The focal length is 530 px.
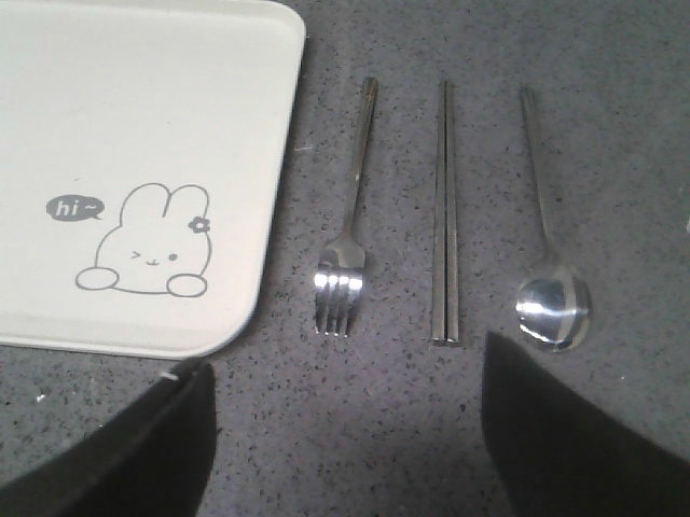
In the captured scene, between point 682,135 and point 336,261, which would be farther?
point 682,135

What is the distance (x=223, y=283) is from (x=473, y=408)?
0.451ft

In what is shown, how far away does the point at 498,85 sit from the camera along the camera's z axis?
1.172ft

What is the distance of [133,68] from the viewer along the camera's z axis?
0.359 meters

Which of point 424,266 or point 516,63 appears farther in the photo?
point 516,63

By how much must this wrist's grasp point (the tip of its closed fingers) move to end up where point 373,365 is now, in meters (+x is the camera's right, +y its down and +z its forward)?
(0.012, 0.026, 0.140)

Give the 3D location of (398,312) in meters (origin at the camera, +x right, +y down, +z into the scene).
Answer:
(0.029, 0.034, 0.271)

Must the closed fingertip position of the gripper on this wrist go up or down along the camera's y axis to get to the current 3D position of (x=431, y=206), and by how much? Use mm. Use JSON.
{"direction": "up", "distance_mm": 55}

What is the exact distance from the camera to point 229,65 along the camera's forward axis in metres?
0.362

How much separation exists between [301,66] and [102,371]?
0.230 m

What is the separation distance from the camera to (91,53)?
36.6 cm

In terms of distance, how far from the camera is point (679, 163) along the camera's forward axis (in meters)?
0.324

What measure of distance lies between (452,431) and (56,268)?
0.215 m

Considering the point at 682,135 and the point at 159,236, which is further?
the point at 682,135

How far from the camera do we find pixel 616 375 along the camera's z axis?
0.255 meters

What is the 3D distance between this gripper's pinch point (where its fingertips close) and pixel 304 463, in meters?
0.134

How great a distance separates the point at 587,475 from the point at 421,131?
11.11 inches

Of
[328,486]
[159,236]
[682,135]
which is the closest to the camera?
[328,486]

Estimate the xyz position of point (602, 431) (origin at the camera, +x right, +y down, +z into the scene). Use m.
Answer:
(0.039, 0.028, 0.080)

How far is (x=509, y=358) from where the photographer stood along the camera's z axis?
0.348 feet

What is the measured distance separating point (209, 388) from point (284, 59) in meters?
0.298

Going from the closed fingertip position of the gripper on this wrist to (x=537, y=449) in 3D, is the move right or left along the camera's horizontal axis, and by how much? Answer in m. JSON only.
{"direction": "right", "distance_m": 0.030}

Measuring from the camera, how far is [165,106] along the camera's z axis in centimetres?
34.1

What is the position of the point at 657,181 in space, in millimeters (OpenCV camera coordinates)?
(186, -38, 316)

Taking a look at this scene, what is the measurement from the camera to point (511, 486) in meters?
0.103

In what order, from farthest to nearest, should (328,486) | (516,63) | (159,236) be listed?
(516,63) > (159,236) > (328,486)
